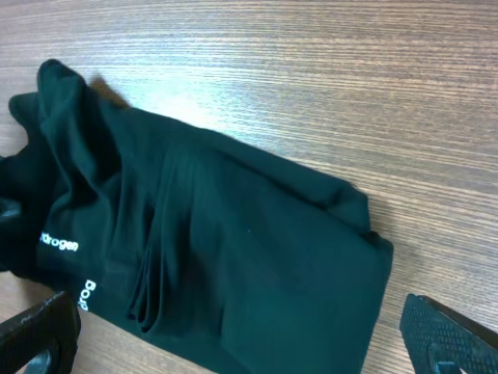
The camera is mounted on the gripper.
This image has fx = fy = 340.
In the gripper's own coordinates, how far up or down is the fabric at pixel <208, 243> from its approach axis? 8 cm down.
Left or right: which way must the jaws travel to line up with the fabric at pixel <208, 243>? Left.
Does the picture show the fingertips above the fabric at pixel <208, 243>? No.
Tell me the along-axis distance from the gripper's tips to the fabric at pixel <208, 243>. About 15 cm.
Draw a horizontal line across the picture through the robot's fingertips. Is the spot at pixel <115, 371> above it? No.
